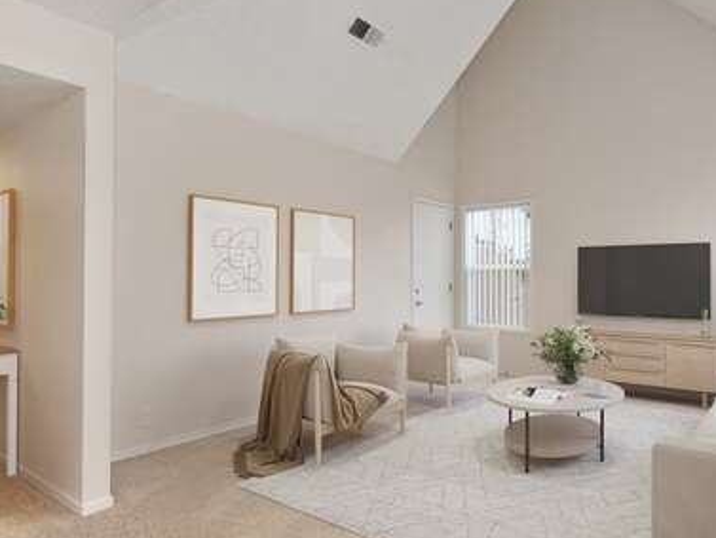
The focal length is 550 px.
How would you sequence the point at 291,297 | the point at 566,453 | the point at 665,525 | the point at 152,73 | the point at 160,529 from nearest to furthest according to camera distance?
1. the point at 665,525
2. the point at 160,529
3. the point at 566,453
4. the point at 152,73
5. the point at 291,297

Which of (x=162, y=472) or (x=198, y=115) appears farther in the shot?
(x=198, y=115)

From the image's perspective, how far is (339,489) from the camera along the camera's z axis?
3.20 meters

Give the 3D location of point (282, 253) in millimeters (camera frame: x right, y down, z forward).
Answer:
(-644, -131, 4922)

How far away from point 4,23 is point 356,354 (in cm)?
293

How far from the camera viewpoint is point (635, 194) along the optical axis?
571 centimetres

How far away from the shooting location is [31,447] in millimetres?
3481

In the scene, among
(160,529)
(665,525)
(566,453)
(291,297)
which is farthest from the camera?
(291,297)

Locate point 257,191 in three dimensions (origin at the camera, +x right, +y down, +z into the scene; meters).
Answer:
(-0.82, -0.65, 4.75)

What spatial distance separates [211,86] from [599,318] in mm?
4503

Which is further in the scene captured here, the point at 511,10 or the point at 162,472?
the point at 511,10

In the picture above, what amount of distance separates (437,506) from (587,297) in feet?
12.5

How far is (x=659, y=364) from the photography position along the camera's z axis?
5125 mm

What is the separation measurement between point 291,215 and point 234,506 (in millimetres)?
2645

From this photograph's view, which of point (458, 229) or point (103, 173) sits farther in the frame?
point (458, 229)

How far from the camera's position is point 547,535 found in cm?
255

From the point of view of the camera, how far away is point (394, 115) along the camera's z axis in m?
5.56

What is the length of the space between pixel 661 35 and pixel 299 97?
151 inches

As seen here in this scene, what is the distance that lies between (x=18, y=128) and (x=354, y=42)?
96.8 inches

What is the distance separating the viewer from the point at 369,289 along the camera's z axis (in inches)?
230

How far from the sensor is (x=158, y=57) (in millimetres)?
3917

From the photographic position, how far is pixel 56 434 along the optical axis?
10.7ft

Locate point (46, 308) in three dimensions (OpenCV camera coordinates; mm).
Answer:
(-1760, 230, 3325)
